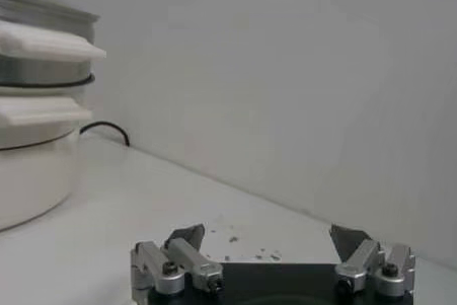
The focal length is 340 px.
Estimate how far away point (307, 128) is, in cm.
51.2
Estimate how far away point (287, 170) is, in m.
0.537
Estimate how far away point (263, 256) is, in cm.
39.9
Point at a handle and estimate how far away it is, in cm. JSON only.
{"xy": [11, 40], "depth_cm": 24.2}
